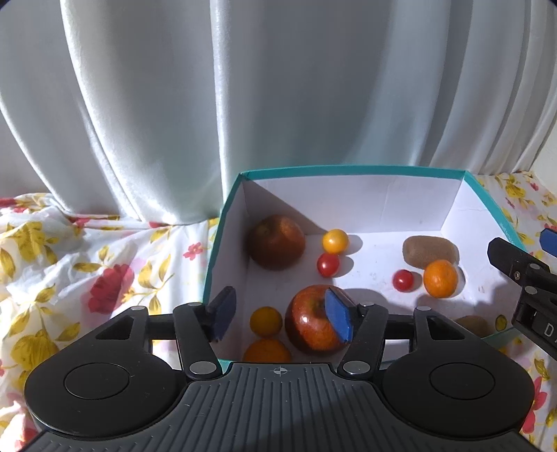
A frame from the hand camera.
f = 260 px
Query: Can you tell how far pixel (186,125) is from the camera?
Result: That's 280 mm.
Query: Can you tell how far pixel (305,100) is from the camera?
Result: That's 288 mm.
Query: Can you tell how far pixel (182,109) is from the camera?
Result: That's 264 mm.
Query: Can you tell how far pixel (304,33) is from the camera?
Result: That's 223 mm.
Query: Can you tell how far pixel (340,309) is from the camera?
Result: That's 110 mm.
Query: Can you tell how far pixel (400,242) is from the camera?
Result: That's 330 mm.
